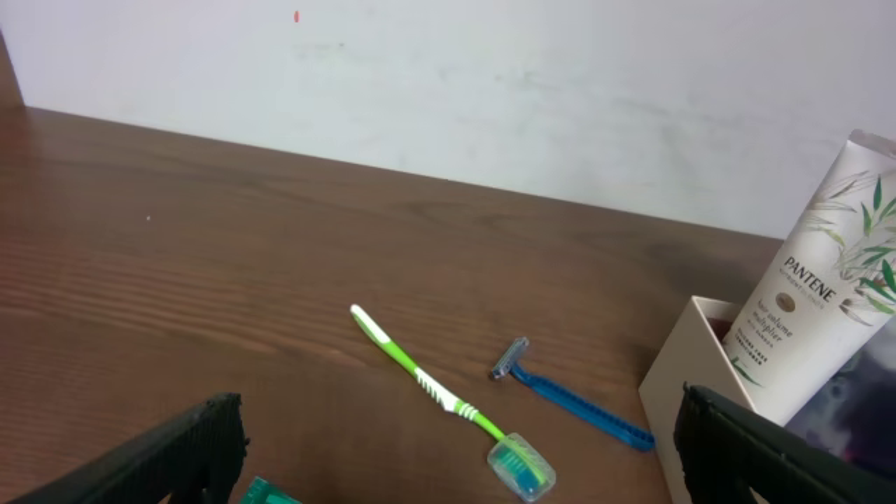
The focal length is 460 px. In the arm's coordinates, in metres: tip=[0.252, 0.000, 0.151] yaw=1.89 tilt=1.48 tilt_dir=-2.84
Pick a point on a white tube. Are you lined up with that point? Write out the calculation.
White tube: at (826, 272)
Where the gripper would land if lowered vertically: below the picture
Offset right in the picture ≈ 0.192 m
Offset up in the picture ≈ 0.123 m
Picture right, in the arm's axes = (cos(yaw), sin(yaw)) = (cos(1.89), sin(1.89)) = (-0.314, 0.949)
Picture up, in the arm's axes = (-sin(yaw), cos(yaw)) = (-0.949, -0.314)
Move = offset right × picture right + offset up × picture up = 0.192 × (-0.314, 0.949) + 0.123 × (-0.949, -0.314) = (-0.177, 0.144) m
Goal = tip + move = (0.252, 0.000) + (-0.177, 0.144) = (0.075, 0.144) m
Distance to move = √((-0.177)² + 0.144²) = 0.228 m
Lined up (within 0.02 m)? 0.228 ≥ 0.02, so no
